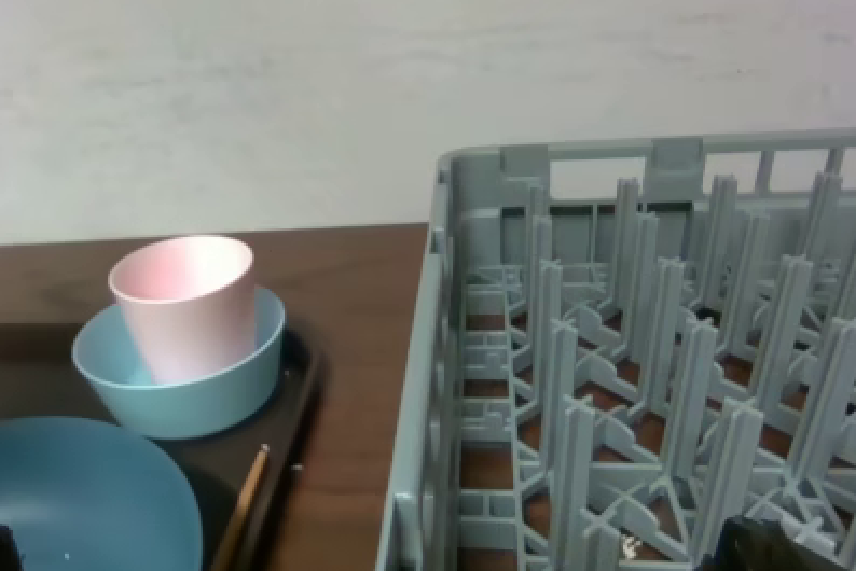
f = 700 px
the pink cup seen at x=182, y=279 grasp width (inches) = 2.6
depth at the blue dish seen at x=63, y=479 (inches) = 12.7
